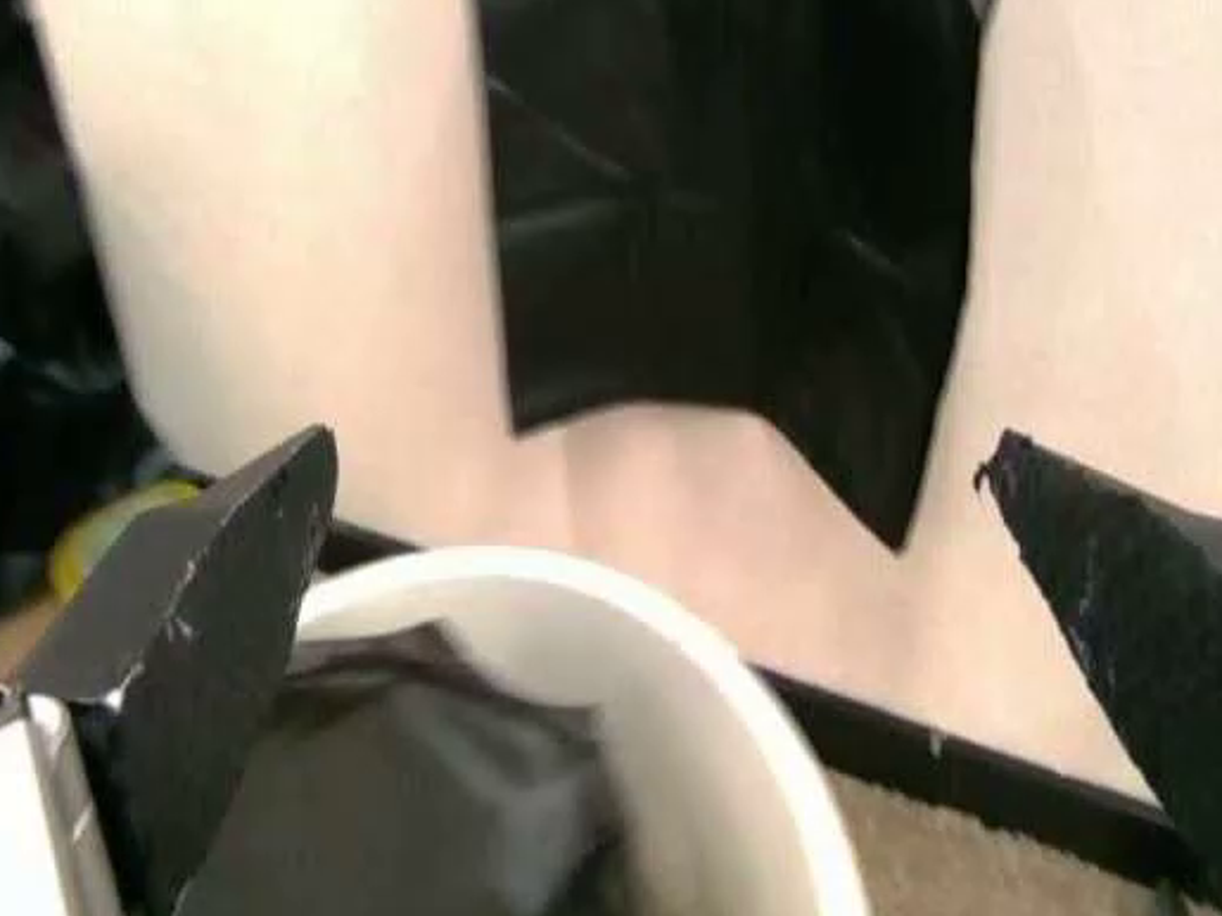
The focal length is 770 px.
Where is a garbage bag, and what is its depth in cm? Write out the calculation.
Pixel: (732, 51)
Endpoints: (490, 144), (968, 205)
Span in pixels = sqrt((968 - 490)^2 + (205 - 144)^2) = 482 px
Physical span ≈ 24.6 cm
Depth = focal length * physical span / span in pixels = 770 * 24.6 / 482 = 39.3 cm
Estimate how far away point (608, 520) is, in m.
0.596
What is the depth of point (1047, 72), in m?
0.384
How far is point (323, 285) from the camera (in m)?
0.618
